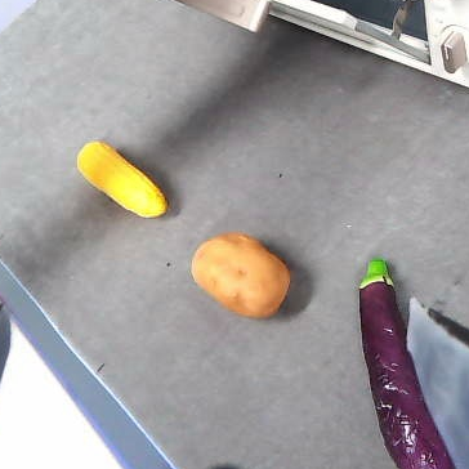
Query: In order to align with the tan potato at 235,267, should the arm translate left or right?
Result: right
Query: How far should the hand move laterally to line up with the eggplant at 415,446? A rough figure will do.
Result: 2 centimetres right
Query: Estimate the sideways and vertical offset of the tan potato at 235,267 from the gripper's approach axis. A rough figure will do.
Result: 1 centimetre right / 14 centimetres down
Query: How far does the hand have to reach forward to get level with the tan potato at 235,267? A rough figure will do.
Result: 31 centimetres
